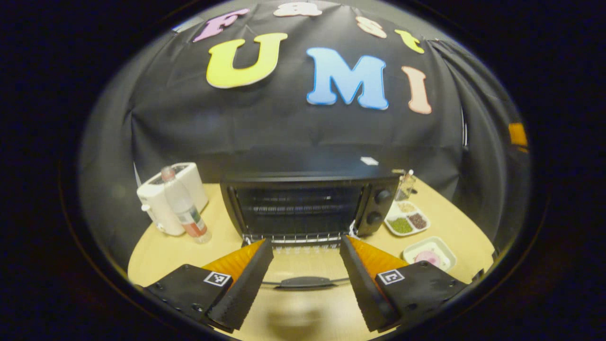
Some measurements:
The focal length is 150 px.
The camera sees pixel (x=273, y=139) at a depth of 557 millimetres.
Between pixel (x=190, y=221) and pixel (x=193, y=176), the one that comes first in depth is pixel (x=190, y=221).
A straight line from pixel (x=185, y=173) to pixel (x=337, y=283) would be 518 millimetres long.
Out of pixel (x=190, y=99) and pixel (x=185, y=173), closest to the camera is pixel (x=185, y=173).
A straight line from pixel (x=193, y=176) to pixel (x=190, y=99) would be 381 millimetres long.
The distance from the camera to pixel (x=191, y=206) comes out to 284 millimetres.
In the real scene, pixel (x=191, y=206) and pixel (x=190, y=221) are separated by 47 millimetres, point to point.
